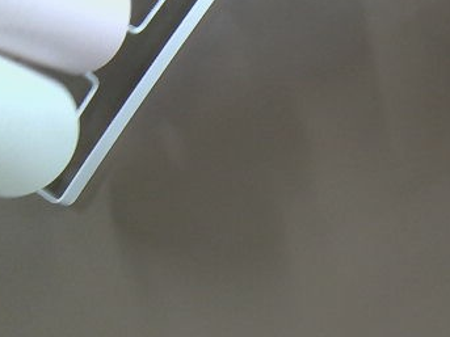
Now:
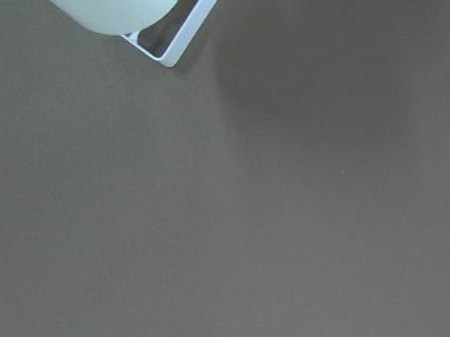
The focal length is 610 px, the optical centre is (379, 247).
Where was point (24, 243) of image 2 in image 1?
out of view
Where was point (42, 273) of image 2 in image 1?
out of view
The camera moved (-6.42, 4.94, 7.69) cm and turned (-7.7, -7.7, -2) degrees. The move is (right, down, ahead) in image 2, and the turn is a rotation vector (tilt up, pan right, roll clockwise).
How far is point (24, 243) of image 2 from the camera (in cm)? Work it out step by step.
Same point in image 1: out of view, so can't triangulate
Estimated depth ≈ 39.4 cm
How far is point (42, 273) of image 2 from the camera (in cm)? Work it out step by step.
Same point in image 1: out of view, so can't triangulate
Estimated depth ≈ 39.1 cm
